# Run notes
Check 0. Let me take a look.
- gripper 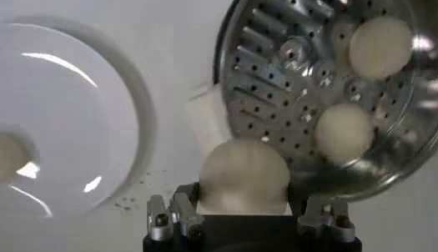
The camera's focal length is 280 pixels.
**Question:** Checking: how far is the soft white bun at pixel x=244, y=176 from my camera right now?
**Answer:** I'd say 8.7 inches.

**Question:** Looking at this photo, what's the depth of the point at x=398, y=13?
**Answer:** It's roughly 13.7 inches from the lens.

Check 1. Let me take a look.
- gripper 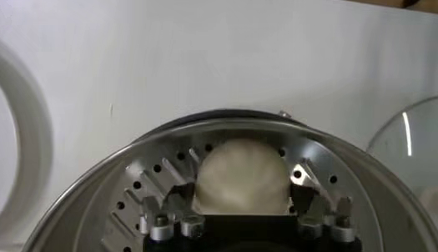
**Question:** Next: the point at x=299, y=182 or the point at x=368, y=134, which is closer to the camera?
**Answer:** The point at x=299, y=182, I think.

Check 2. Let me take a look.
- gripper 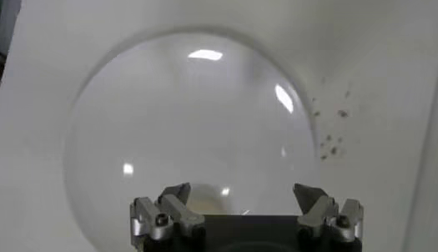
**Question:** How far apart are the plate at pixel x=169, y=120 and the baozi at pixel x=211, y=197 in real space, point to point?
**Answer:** ~4.6 inches

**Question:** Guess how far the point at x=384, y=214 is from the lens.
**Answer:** Somewhere near 16.4 inches.

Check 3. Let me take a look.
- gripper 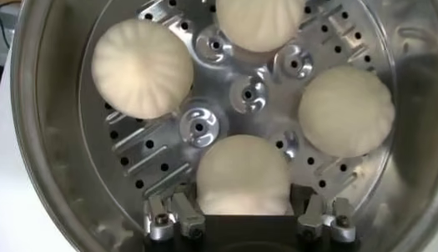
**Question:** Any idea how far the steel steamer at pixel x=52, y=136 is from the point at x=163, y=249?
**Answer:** I'd say 4.1 inches.

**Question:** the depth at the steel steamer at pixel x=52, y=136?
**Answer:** The steel steamer at pixel x=52, y=136 sits about 7.1 inches away.

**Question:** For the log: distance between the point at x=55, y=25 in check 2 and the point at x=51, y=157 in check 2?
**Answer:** About 6.4 inches apart.

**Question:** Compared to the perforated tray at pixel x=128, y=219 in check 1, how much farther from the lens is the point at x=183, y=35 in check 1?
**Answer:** Depth difference is 4.8 inches.

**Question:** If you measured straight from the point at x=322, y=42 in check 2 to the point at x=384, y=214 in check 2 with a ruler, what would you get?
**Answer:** It comes to 11.1 inches.

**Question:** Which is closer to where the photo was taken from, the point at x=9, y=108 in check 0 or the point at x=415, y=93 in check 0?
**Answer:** Pretty sure it's the point at x=415, y=93 in check 0.

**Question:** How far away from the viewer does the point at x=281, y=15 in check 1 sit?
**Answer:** It's about 14.9 inches away.

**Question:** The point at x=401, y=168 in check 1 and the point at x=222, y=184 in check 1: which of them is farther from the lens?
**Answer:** The farther one is the point at x=401, y=168 in check 1.

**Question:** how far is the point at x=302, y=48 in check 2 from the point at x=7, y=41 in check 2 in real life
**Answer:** Approximately 33.9 inches.

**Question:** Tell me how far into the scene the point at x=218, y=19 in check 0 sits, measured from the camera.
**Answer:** That's 18.4 inches.

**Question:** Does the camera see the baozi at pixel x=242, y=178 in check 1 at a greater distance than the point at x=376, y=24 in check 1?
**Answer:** no

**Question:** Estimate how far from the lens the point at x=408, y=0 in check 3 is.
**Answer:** Depth: 8.1 inches.

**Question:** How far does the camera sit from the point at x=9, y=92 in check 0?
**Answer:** It's about 17.7 inches away.

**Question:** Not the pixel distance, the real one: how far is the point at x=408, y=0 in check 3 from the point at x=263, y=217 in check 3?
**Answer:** Around 7.7 inches, point to point.

